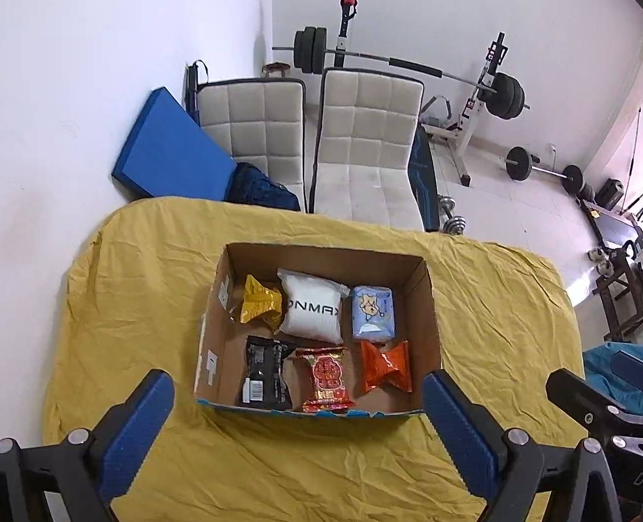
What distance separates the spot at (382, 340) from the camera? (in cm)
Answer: ~47.9 centimetres
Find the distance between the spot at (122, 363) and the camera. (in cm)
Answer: ~42.5 centimetres
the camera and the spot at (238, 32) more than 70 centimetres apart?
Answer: yes
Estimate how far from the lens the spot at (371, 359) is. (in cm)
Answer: ~45.3 centimetres
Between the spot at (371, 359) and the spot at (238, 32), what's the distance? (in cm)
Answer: ~146.6 centimetres
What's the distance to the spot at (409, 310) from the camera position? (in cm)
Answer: ~52.3 centimetres
